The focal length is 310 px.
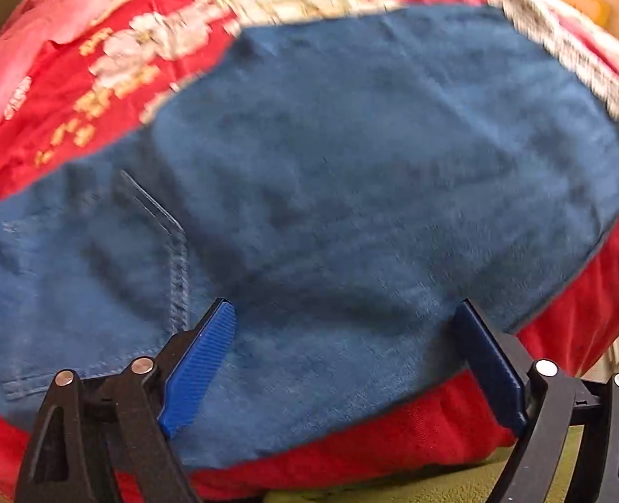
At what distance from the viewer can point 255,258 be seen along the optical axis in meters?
0.122

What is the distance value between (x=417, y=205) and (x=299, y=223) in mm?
50

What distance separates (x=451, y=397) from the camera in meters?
0.110

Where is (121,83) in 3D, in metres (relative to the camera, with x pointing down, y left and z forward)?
(-0.142, 0.173, 0.206)

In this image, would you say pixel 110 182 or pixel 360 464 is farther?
pixel 110 182

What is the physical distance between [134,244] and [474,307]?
0.473 ft

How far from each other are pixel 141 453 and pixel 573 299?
0.177 meters

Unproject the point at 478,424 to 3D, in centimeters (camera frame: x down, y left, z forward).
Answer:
(8.2, -7.4, 11.0)

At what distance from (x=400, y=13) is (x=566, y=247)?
0.665ft

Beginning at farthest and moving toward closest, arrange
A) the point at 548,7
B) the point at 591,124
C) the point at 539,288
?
the point at 548,7, the point at 591,124, the point at 539,288

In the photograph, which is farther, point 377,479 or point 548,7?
point 548,7

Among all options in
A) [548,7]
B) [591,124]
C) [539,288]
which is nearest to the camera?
[539,288]

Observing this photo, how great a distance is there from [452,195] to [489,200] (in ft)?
0.058

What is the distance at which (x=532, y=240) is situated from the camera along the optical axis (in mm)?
109

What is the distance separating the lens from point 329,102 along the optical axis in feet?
0.480

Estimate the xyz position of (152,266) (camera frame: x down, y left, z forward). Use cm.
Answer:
(0.8, 6.9, 12.3)

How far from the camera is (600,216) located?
0.107 meters

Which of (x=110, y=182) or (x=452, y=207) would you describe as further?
(x=110, y=182)

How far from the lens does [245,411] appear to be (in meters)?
0.099

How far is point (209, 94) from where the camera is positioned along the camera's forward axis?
0.152m

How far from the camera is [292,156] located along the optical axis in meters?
0.136

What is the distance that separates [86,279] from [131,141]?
0.082 m

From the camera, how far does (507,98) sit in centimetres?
14.1
